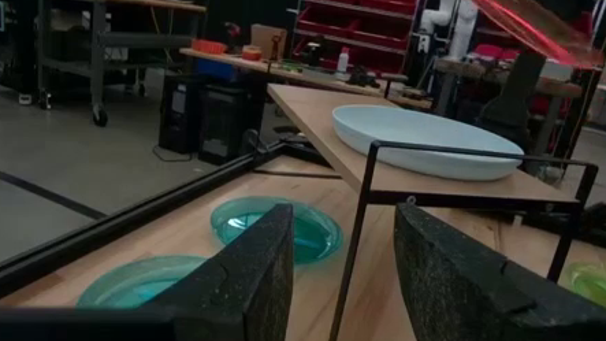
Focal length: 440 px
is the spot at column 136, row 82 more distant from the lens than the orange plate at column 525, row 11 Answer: yes
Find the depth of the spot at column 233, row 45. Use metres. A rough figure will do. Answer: 3.21 metres
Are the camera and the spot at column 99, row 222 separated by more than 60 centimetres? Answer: no
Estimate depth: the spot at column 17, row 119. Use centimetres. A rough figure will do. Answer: 321 centimetres
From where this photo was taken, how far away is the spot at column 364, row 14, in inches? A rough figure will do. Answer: 141 inches
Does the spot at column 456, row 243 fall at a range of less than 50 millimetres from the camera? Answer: no
